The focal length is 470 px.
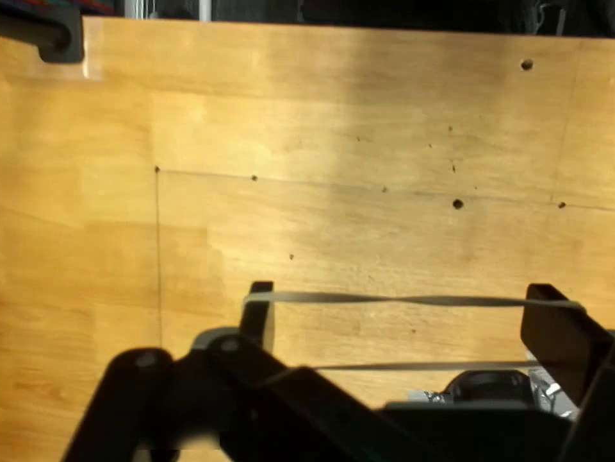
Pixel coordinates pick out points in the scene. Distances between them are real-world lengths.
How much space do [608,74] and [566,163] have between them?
78 millimetres

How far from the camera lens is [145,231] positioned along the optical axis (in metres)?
0.497

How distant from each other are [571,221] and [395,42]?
8.78 inches

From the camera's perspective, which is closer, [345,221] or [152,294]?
[345,221]

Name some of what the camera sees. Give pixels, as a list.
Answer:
- pale elastic band (399,299)

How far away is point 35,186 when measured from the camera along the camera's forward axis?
50.6 centimetres

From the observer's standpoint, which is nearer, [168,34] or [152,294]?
[168,34]

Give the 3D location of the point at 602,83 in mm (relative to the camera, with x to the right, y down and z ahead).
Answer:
(245, -123, 390)

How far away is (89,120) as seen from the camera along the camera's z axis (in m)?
0.477

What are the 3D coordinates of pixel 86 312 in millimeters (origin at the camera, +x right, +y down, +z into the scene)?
(-250, 93, 535)

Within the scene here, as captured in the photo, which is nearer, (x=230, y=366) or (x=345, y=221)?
(x=230, y=366)

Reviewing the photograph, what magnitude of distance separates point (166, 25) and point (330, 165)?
20.1cm

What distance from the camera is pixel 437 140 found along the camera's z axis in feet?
1.388

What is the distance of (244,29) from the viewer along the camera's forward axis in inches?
16.90

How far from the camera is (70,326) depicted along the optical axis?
543mm

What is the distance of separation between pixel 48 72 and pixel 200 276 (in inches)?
9.95

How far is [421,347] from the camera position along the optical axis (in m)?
0.477

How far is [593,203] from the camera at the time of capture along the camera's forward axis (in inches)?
16.29
